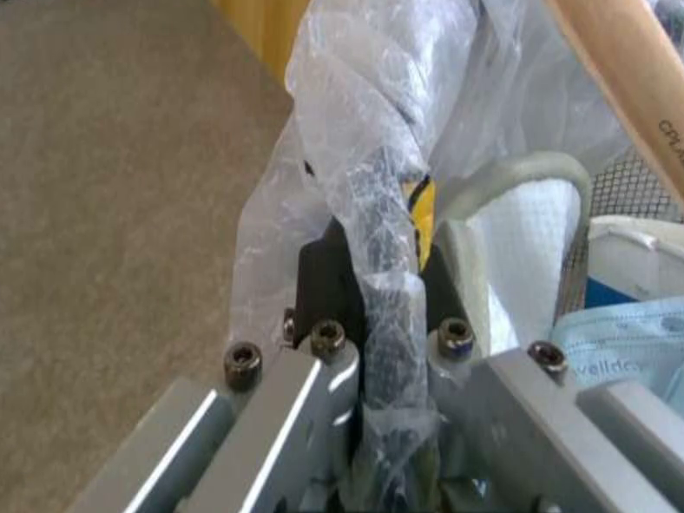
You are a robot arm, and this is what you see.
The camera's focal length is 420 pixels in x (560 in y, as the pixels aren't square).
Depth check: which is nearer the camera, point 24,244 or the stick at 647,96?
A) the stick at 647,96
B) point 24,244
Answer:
A) the stick at 647,96
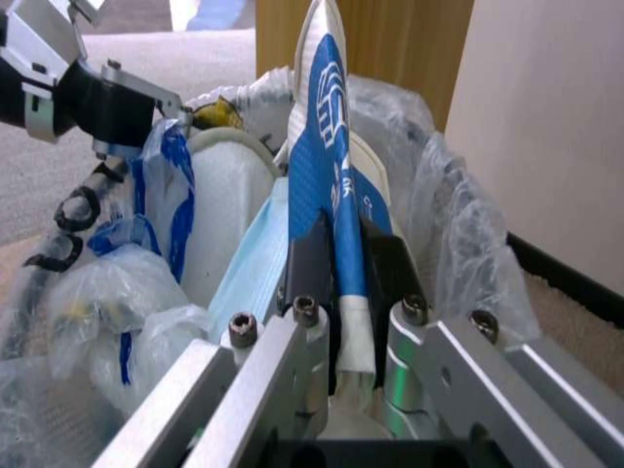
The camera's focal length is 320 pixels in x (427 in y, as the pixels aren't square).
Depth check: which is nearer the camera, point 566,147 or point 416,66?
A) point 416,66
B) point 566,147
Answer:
A) point 416,66
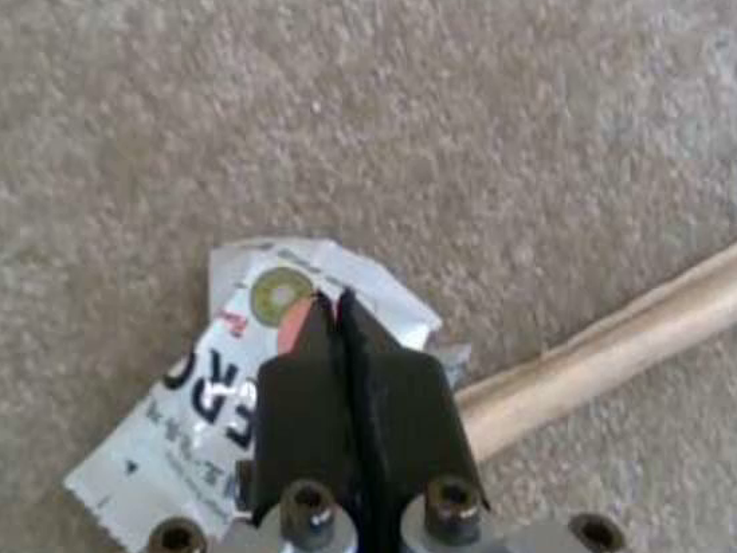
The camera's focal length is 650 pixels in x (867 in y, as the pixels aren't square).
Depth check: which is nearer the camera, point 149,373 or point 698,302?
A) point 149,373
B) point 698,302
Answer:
A) point 149,373
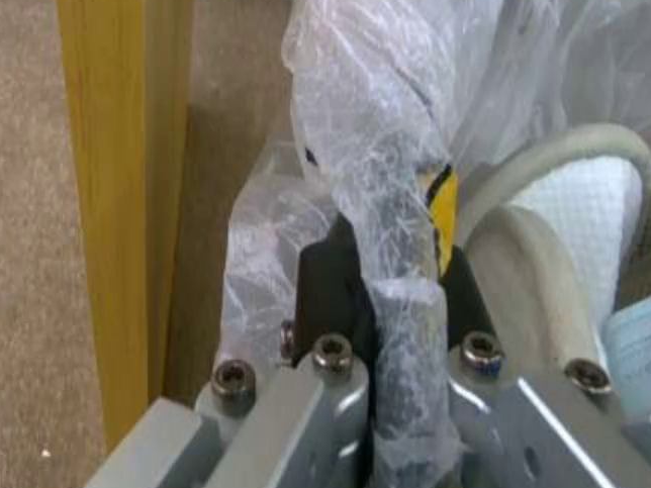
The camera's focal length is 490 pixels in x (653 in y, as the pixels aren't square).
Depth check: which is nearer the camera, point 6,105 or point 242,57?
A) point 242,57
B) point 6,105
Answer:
B) point 6,105
